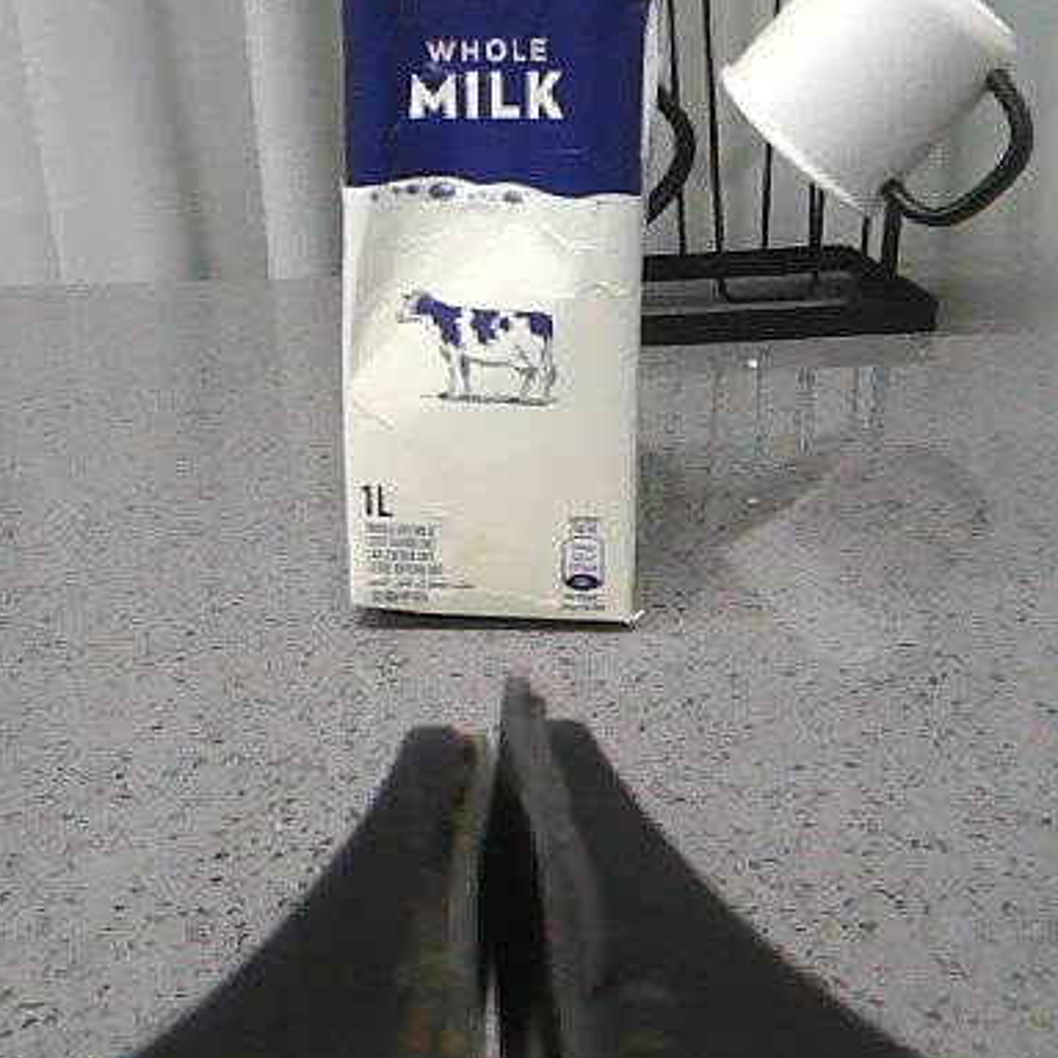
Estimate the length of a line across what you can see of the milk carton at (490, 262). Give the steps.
Real size ≈ 7.0 cm
Endpoints: (343, 262), (639, 262)
Size in pixels = 639 - 343 = 296 px
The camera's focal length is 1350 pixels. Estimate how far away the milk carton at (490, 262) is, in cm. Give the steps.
Depth = focal length × real size / size in pixels = 1350 × 7.0 / 296 = 31.9 cm
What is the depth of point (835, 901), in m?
0.246
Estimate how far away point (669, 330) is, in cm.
60.5
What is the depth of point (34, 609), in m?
0.378
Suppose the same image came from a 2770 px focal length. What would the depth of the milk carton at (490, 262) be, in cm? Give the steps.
Depth = focal length × real size / size in pixels = 2770 × 7.0 / 296 = 65.5 cm
